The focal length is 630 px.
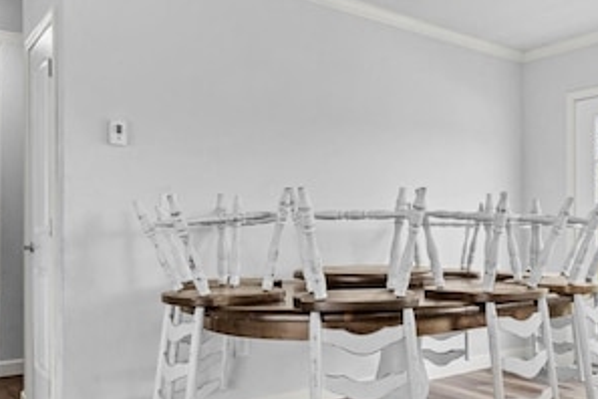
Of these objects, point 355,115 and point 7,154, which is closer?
point 355,115

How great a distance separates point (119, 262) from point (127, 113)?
0.69m

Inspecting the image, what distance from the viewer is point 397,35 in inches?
162

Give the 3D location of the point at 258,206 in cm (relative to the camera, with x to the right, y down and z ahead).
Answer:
(-20, 5, 343)

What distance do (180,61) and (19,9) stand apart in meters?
1.48

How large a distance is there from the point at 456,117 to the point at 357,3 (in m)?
1.05

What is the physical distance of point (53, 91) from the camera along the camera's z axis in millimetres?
3149

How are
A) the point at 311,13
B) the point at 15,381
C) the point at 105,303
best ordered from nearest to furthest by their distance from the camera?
the point at 105,303 → the point at 311,13 → the point at 15,381

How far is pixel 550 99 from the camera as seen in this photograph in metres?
4.50

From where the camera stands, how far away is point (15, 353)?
4.60 m

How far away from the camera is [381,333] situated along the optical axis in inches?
75.6

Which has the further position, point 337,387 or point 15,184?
point 15,184

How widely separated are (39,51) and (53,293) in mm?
1267

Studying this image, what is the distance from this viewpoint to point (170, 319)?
2490mm

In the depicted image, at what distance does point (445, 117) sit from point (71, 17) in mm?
2359

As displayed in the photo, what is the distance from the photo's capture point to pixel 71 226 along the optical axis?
9.65 feet

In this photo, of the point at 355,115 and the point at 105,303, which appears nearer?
the point at 105,303

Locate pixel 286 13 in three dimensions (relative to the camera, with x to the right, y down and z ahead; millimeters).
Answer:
(-40, -1010, 3649)

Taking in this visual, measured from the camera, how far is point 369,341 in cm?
189

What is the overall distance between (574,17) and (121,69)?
9.03 ft

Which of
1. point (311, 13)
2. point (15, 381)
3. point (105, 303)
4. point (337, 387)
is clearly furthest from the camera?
point (15, 381)

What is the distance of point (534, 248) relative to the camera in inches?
97.6

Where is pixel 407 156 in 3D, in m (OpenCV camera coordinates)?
(0.72, -0.28, 4.07)
